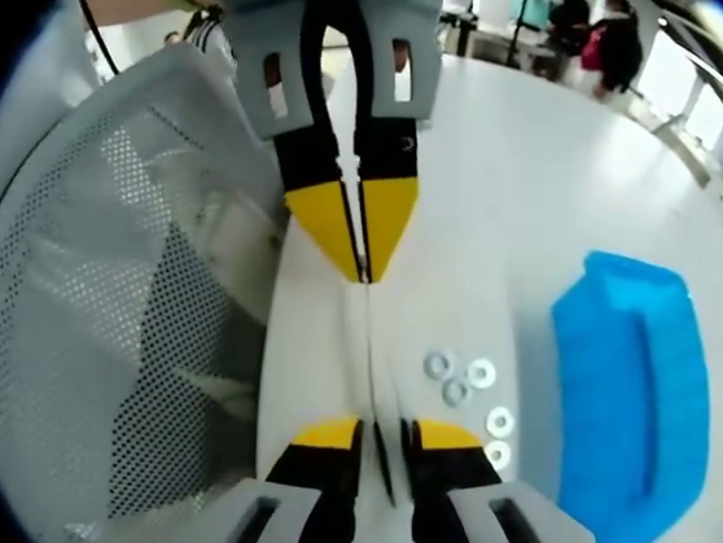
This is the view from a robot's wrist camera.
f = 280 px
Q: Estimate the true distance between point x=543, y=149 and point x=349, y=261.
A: 295 mm.
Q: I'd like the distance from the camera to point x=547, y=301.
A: 151 mm.
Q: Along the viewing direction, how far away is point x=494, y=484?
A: 50 mm.
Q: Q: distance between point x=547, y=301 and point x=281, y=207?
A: 207 mm.
